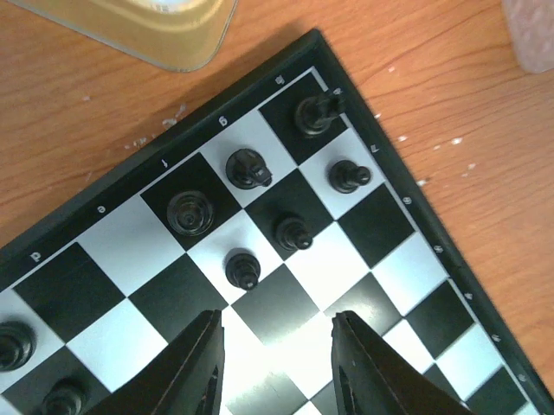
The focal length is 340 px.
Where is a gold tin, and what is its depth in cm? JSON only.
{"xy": [176, 35], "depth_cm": 11.8}
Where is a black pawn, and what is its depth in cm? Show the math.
Pixel: (347, 176)
Opposite edges: (341, 161), (356, 188)
Span in the image = √((356 − 341)² + (188 − 161)²) = 31 px
Physical span ≈ 1.5 cm
Depth = focal length × physical span / span in the image = 340 × 1.5 / 31 = 16.5 cm
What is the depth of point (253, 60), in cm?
16.5
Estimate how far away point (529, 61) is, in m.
0.190
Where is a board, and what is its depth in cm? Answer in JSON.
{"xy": [102, 278], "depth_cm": 14.3}
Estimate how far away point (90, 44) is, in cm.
15.0
